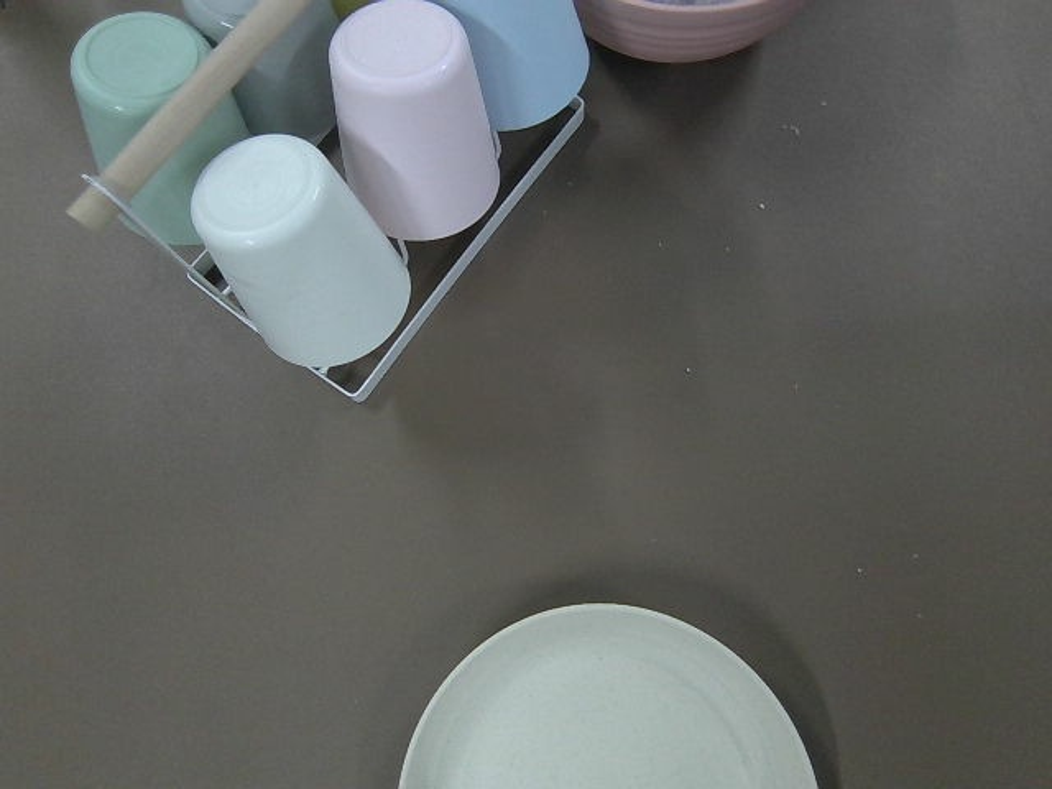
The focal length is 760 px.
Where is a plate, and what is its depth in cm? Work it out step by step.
Location: (585, 697)
Endpoints: (434, 696), (773, 696)
Apparent span = 773 - 434 = 339 px
True span ≈ 16.4 cm
Depth = focal length * true span / apparent span = 760 * 16.4 / 339 = 36.8 cm
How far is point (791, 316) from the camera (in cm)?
43.7
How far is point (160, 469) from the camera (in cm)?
43.7
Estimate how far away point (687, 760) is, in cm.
38.1
